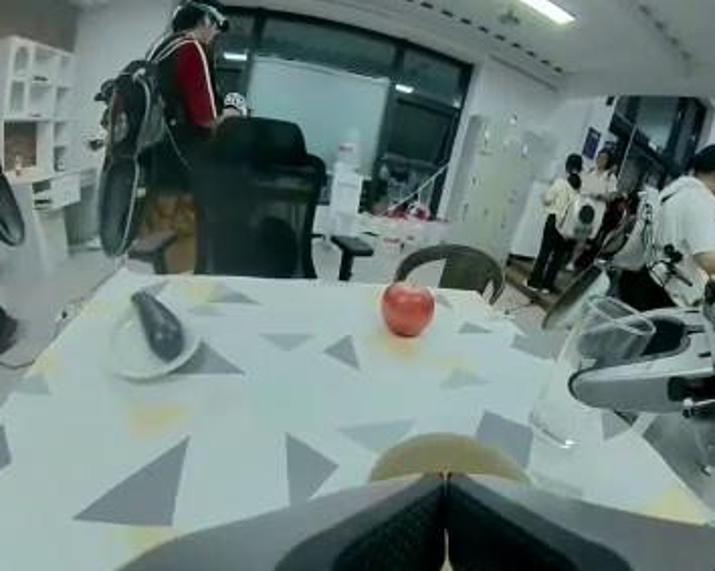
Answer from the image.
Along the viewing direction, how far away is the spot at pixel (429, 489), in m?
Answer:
0.09 m
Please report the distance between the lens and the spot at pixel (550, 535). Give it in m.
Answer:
0.05 m
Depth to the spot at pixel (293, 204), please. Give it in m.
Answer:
1.20 m
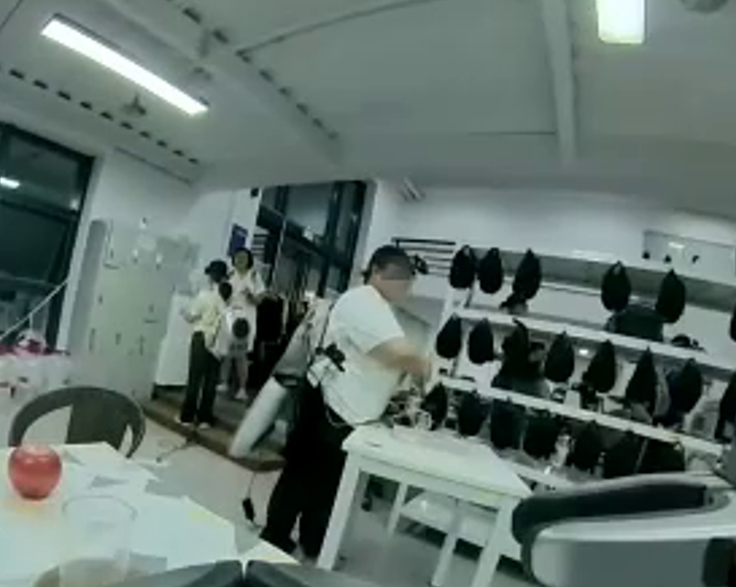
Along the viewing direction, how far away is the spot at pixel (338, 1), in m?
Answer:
2.07 m
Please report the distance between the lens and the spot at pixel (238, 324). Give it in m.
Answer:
3.18 m
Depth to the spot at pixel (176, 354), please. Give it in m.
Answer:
3.76 m
